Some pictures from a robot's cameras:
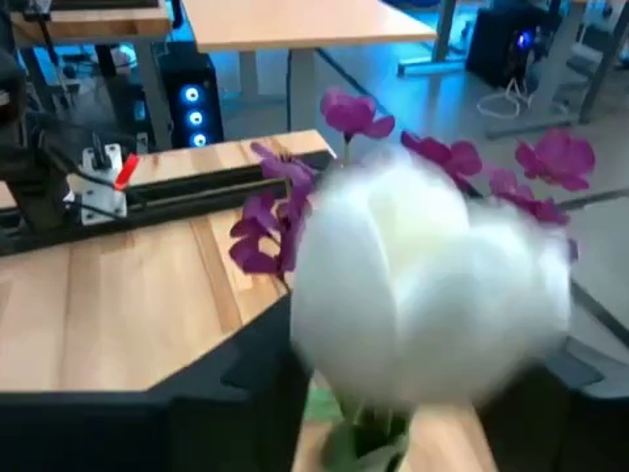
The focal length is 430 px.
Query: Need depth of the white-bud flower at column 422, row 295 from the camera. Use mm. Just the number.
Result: 65
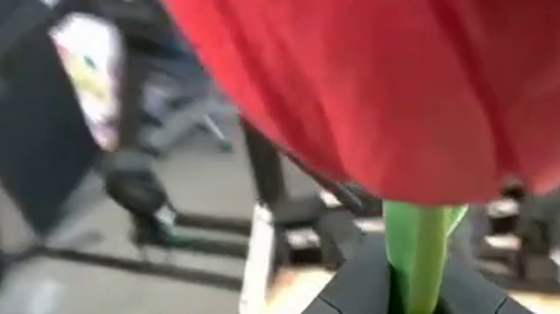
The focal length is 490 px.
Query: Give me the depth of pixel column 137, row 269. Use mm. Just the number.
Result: 2125
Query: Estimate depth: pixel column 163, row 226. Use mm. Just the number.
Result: 841
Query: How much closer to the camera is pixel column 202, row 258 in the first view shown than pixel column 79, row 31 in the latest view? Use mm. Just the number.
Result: 2125
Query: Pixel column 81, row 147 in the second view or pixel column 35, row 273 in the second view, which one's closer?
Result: pixel column 35, row 273 in the second view
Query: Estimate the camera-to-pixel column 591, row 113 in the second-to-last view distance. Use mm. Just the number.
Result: 2755
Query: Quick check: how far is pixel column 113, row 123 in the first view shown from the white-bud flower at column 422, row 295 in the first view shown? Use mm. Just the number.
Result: 2387
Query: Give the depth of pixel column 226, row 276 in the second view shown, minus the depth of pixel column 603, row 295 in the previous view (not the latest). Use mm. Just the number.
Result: 387
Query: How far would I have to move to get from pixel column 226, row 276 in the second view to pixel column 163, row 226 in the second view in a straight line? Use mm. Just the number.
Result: 1191
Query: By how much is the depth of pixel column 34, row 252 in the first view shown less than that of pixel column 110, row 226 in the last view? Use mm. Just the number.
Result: 1887
